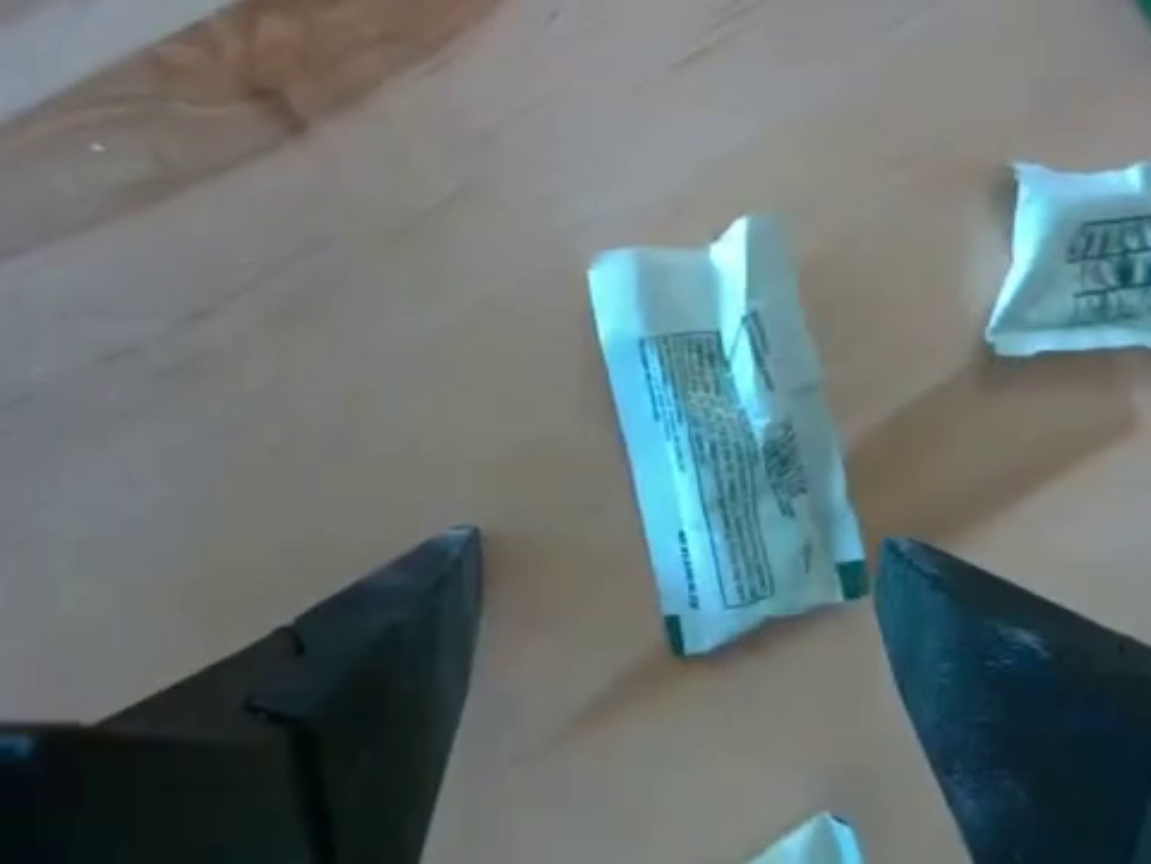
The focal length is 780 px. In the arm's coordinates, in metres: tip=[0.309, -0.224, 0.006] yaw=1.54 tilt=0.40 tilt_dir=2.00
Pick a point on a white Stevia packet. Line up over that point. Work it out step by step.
White Stevia packet: pixel (751, 538)
Going straight down, the gripper lands at: (679, 567)
Offset right in the picture ≈ 0.011 m
Offset up in the picture ≈ 0.004 m
Picture right, in the arm's axes = (cos(yaw), sin(yaw)) = (cos(1.54), sin(1.54)) = (0.031, 1.000)
Picture up, in the arm's axes = (-sin(yaw), cos(yaw)) = (-1.000, 0.031)
Move = offset right × picture right + offset up × picture up = 0.011 × (0.031, 1.000) + 0.004 × (-1.000, 0.031) = (-0.004, 0.011) m
New position = tip + move = (0.309, -0.224) + (-0.004, 0.011) = (0.305, -0.213) m
Distance to move = √((-0.004)² + 0.011²) = 0.012 m
Lined up to begin with (within 0.02 m)? 0.012 < 0.02, so yes
